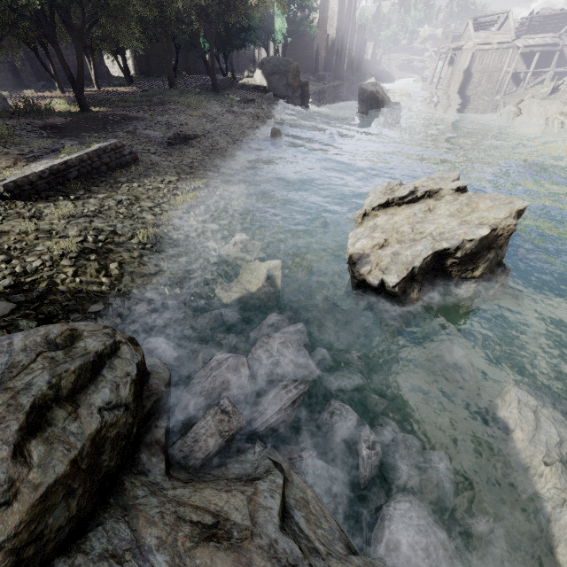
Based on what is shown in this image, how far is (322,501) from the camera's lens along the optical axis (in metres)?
2.79

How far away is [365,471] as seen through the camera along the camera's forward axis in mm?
3225

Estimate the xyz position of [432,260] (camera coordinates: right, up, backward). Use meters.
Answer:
(2.55, 0.40, -4.85)

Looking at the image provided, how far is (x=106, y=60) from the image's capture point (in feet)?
117

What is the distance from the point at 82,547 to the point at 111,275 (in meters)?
3.99

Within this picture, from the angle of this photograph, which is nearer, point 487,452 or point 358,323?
point 487,452

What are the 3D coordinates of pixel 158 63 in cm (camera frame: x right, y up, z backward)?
(-1640, 2881, -3709)

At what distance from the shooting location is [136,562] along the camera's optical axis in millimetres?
1973

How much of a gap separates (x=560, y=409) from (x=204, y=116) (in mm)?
17906

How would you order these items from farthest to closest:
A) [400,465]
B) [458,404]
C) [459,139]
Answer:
1. [459,139]
2. [458,404]
3. [400,465]

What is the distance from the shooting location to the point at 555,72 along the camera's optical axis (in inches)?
1526

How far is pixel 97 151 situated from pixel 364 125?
23.1m

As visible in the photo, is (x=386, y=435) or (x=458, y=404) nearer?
(x=386, y=435)

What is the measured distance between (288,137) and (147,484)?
1696 cm

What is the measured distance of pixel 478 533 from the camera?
3.37 m

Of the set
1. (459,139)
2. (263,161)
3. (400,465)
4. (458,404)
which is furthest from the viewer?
(459,139)

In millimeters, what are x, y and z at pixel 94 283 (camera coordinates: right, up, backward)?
(-3193, -7, -4785)

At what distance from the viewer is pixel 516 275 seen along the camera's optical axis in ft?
25.0

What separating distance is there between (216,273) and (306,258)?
242 cm

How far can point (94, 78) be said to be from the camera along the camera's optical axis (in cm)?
2153

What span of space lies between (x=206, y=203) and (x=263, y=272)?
355 cm

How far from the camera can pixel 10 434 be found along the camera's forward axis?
6.73ft

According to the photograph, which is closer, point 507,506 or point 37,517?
point 37,517
